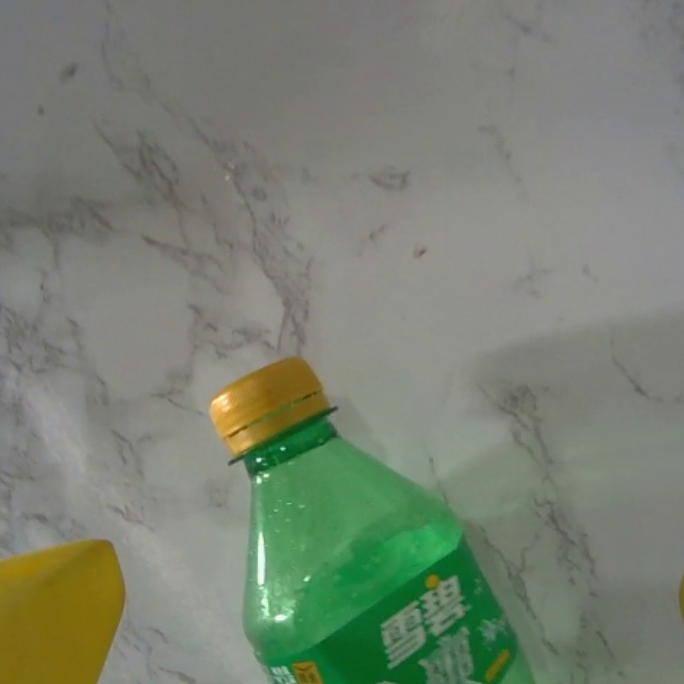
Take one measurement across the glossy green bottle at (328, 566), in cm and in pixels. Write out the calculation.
Real size ≈ 5.6 cm
Opposite edges: (244, 609), (448, 507)
Size in pixels = √((448 - 244)² + (609 - 507)²) = 228 px
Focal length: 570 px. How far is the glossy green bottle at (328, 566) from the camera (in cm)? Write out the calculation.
Distance from the camera = focal length · real size / size in pixels = 570 · 5.6 / 228 = 14.0 cm
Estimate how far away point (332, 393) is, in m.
0.187
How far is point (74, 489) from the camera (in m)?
0.184
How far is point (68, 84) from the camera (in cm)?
19.4
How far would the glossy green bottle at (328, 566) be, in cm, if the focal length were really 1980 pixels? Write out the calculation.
Distance from the camera = focal length · real size / size in pixels = 1980 · 5.6 / 228 = 48.6 cm
